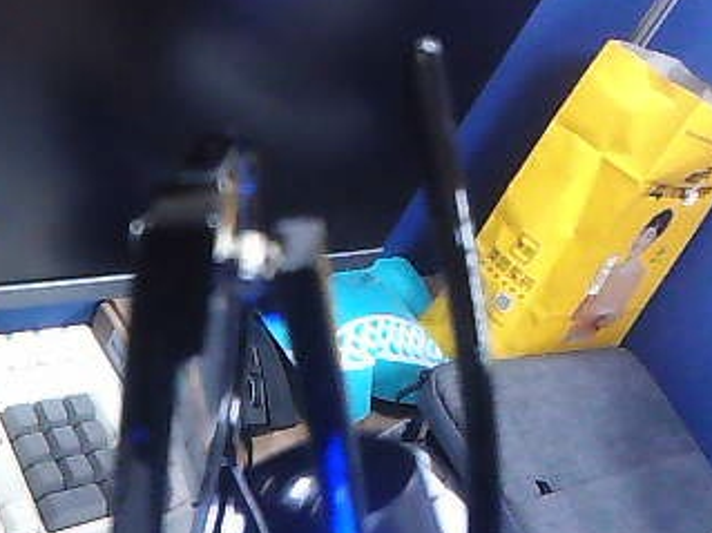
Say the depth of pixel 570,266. About 77 cm.
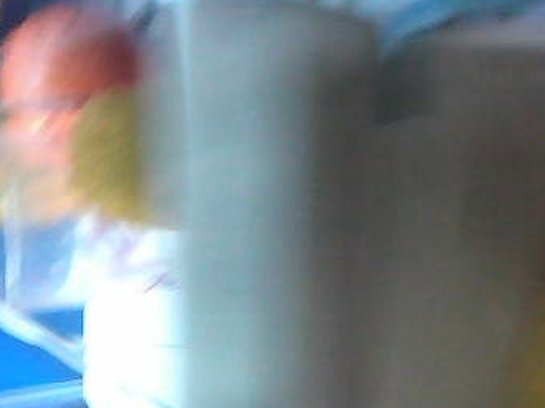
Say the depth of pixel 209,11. About 11 cm.
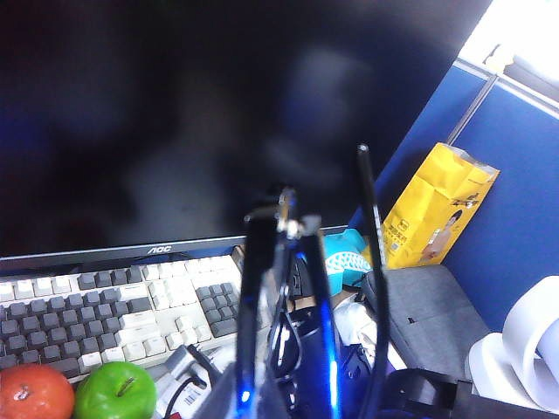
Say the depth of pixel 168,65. About 29 cm.
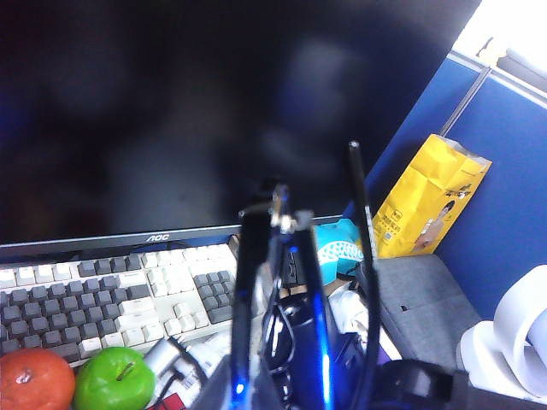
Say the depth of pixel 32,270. About 46 cm.
